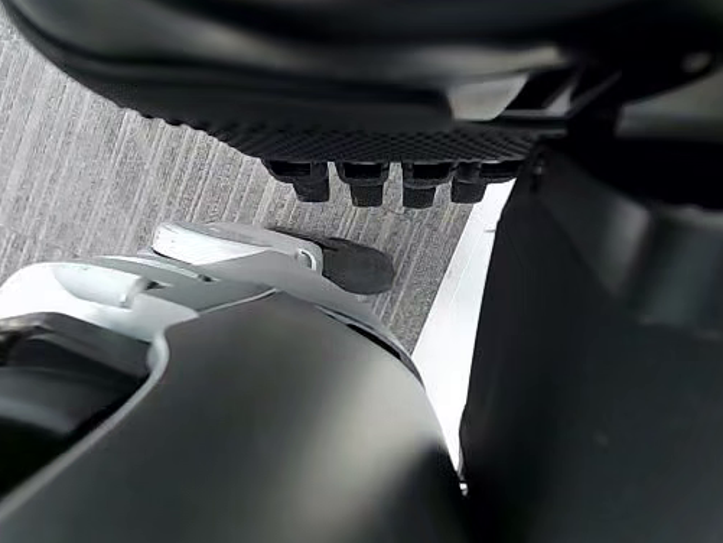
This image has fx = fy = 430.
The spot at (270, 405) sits 7 centimeters from the camera.
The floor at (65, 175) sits 57 centimeters from the camera.
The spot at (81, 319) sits 10 centimeters from the camera.
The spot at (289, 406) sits 7 centimeters from the camera.
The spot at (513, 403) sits 6 centimeters from the camera.
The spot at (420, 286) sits 61 centimeters from the camera.
